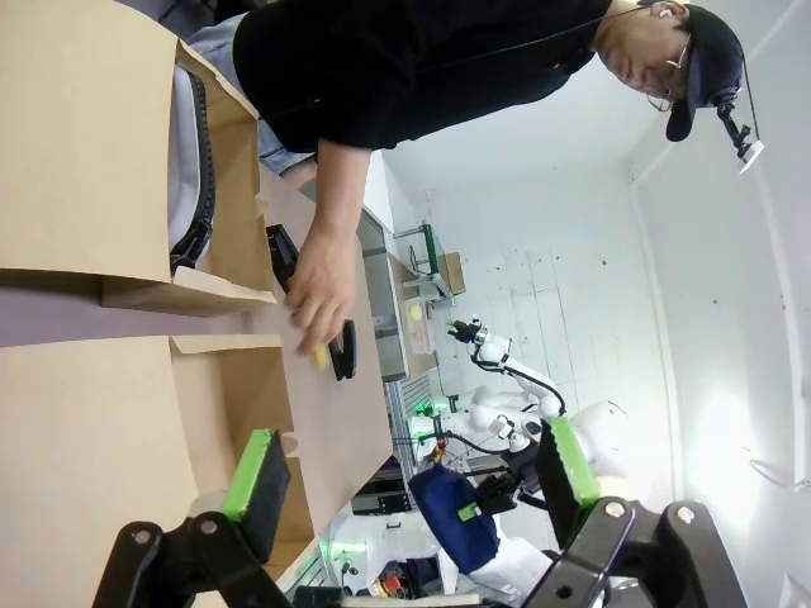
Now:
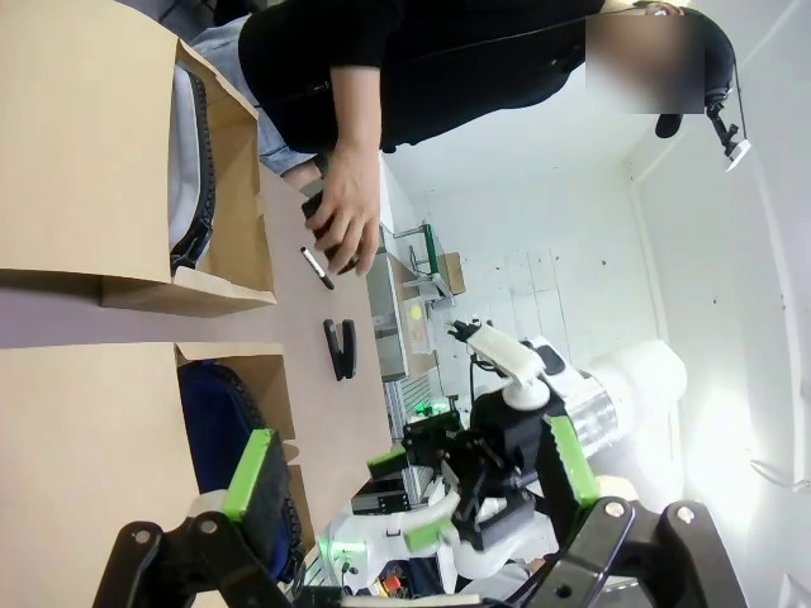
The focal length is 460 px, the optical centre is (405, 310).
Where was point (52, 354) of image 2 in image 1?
[52, 352]
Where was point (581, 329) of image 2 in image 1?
[581, 330]
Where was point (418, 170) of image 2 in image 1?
[419, 168]
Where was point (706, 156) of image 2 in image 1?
[711, 157]
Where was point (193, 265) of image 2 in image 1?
[193, 265]
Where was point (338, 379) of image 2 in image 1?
[338, 379]
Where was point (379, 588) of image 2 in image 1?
[379, 588]
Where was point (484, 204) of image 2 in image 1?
[484, 204]
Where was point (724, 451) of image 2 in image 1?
[724, 451]
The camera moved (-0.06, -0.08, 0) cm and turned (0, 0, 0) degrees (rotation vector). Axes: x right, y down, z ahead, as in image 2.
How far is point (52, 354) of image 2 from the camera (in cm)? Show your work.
Match in image 1: (52, 352)
Lens distortion: too large to triangulate
Depth ≈ 21.1 cm
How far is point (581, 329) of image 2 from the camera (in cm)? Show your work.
Match in image 1: (581, 330)
Lens distortion: too large to triangulate
Depth ≈ 314.1 cm
